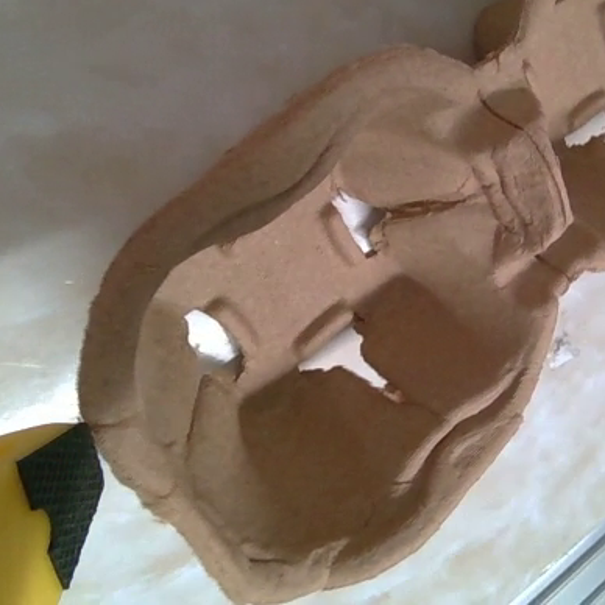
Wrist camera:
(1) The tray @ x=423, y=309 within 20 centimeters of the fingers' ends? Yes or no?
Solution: yes
